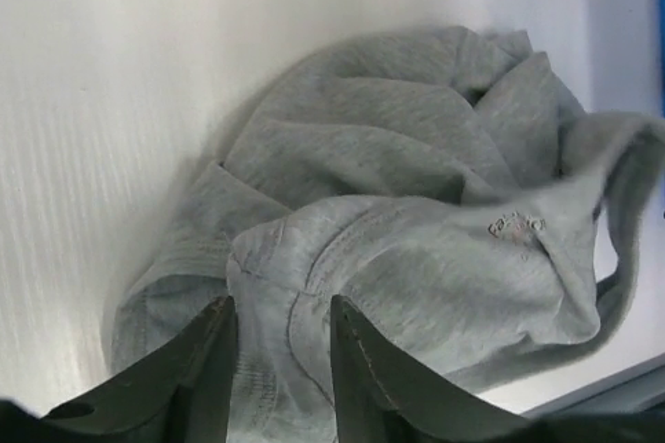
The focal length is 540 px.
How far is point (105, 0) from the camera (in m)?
0.21
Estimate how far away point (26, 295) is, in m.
0.21
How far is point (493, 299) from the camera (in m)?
0.22
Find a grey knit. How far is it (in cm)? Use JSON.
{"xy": [421, 175], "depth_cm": 21.0}
